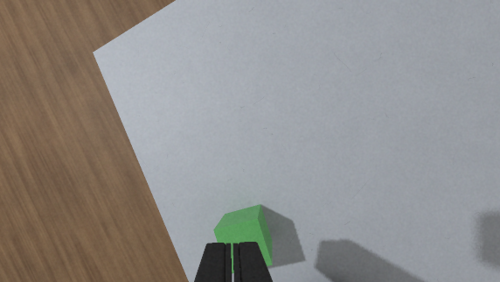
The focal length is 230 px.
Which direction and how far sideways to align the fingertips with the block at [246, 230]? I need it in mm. Right by 9 mm
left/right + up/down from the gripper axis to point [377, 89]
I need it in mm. Right by 97 mm / up by 70 mm
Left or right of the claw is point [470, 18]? Right
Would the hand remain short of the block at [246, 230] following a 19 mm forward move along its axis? Yes
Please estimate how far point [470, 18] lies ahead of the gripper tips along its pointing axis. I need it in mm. 78 mm
